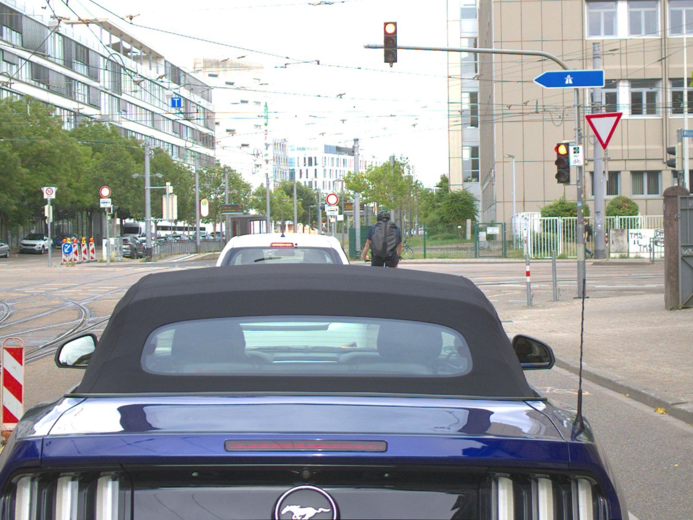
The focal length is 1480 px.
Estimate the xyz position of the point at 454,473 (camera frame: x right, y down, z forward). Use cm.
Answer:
(26, 52, 361)

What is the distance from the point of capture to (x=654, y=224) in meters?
69.3

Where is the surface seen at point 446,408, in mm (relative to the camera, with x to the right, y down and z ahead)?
(280, 413, 4167)

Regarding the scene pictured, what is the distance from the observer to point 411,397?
13.9ft

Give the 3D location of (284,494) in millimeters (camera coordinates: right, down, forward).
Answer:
(-146, 552, 3519)

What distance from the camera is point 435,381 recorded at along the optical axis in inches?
186

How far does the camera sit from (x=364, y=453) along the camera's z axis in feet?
12.2

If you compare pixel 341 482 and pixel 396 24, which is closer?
pixel 341 482

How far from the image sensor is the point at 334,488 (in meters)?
3.52

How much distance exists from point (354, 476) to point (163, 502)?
51 cm

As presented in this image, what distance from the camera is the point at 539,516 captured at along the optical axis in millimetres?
3695

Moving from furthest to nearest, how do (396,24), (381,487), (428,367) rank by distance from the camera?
(396,24)
(428,367)
(381,487)

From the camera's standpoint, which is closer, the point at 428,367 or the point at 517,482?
the point at 517,482

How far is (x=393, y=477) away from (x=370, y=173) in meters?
74.4

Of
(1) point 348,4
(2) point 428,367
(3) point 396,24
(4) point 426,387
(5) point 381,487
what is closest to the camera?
(5) point 381,487

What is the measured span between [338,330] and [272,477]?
3.56 feet

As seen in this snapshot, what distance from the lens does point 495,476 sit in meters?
3.63

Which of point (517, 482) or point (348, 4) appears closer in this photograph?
point (517, 482)

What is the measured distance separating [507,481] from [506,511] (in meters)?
0.07

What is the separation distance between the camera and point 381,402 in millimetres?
4167

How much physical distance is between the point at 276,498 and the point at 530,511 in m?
0.65

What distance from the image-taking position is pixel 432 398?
171 inches

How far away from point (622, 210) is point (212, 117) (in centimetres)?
2956
